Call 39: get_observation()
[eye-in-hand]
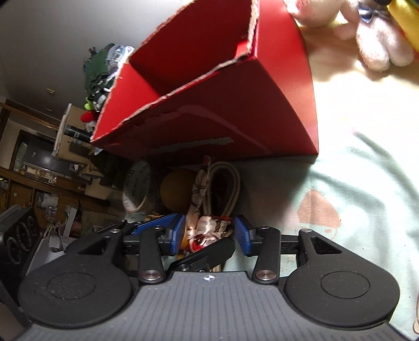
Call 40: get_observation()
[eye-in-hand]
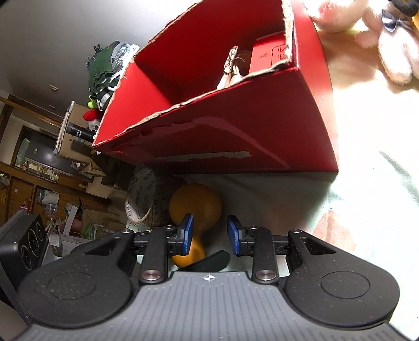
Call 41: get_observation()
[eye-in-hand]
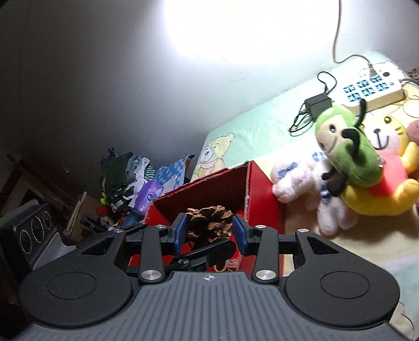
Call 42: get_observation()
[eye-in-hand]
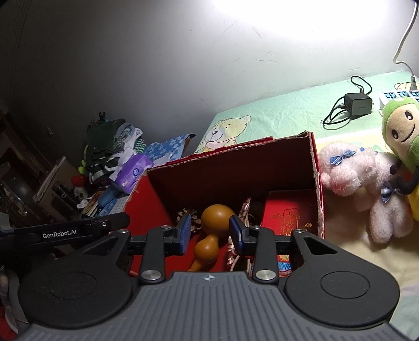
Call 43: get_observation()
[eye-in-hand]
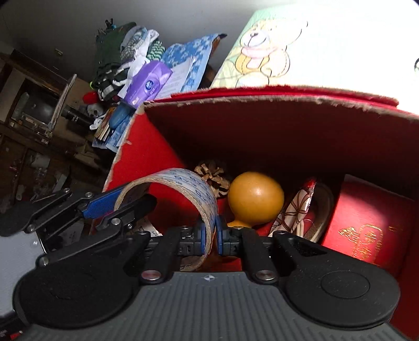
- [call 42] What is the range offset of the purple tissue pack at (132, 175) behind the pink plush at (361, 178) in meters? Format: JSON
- {"result_m": 0.479}
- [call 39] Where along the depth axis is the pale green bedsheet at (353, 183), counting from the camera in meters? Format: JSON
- {"result_m": 0.138}
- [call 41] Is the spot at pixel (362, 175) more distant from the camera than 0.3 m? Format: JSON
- {"result": false}
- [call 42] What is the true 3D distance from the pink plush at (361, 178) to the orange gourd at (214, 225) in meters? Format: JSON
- {"result_m": 0.221}
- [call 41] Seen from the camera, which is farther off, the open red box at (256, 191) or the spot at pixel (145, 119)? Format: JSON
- {"result": "spot at pixel (145, 119)"}
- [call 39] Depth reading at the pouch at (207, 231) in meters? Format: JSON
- {"result_m": 0.177}
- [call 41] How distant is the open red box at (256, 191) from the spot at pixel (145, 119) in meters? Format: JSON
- {"result_m": 0.743}
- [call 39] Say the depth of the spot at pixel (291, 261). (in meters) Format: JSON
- {"result_m": 0.153}
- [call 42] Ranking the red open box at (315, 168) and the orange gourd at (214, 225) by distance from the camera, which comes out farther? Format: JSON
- {"result": "orange gourd"}
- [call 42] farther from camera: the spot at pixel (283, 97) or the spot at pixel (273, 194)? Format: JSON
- {"result": "spot at pixel (283, 97)"}
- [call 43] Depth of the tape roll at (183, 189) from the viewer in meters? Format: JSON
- {"result_m": 0.119}
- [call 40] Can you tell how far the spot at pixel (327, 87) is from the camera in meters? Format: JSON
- {"result_m": 0.134}
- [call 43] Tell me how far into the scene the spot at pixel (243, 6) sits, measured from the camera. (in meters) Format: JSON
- {"result_m": 0.407}
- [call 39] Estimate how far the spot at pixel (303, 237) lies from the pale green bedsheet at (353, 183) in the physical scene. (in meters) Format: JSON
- {"result_m": 0.104}
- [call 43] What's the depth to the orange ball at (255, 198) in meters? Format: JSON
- {"result_m": 0.176}
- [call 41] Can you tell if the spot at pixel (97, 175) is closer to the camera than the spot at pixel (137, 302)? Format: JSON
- {"result": false}
